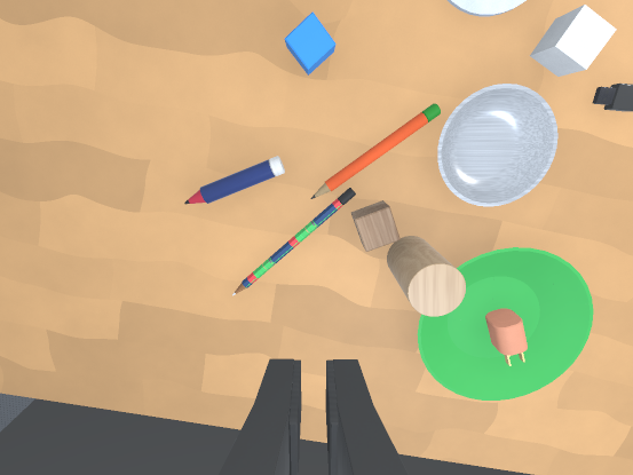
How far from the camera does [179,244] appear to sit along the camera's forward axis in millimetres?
307

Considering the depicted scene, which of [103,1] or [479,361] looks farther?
[479,361]

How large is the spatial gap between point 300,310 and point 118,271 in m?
0.173

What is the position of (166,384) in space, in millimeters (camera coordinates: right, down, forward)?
(-155, 151, 348)

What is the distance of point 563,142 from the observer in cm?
28.8

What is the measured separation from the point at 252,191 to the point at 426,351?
21.4 centimetres

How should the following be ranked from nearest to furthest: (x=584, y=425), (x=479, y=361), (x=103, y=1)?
1. (x=103, y=1)
2. (x=479, y=361)
3. (x=584, y=425)

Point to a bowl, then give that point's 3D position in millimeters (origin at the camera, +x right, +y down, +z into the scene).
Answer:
(497, 144), at (147, -76, 284)

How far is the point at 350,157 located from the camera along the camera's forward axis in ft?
0.947

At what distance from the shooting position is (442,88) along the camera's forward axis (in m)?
0.275

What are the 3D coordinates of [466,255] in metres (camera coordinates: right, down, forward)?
(0.136, 0.017, 0.314)

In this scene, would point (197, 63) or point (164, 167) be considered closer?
point (197, 63)

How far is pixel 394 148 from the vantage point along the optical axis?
28.7 centimetres

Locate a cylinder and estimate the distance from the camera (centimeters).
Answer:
[426, 277], 24.2 centimeters

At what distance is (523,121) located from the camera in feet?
0.902

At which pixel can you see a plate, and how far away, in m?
[520, 291], 0.320 m

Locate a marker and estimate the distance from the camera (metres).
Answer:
(238, 181), 0.278 metres

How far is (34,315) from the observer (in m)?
0.325

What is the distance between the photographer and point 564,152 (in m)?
0.290

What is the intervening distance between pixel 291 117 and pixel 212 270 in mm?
153

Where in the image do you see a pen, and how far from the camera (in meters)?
(379, 149), 0.277 meters

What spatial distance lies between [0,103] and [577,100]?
1.518 ft

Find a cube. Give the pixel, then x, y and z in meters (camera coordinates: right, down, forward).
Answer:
(376, 226), at (0.047, -0.009, 0.275)
